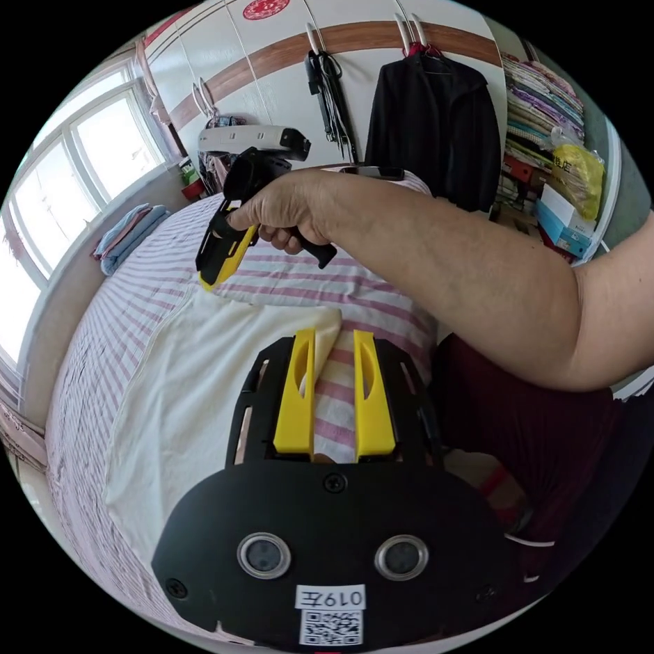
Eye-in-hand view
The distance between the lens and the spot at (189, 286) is 0.49 metres.
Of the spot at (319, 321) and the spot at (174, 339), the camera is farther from the spot at (174, 339).
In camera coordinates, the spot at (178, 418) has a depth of 0.27 metres.
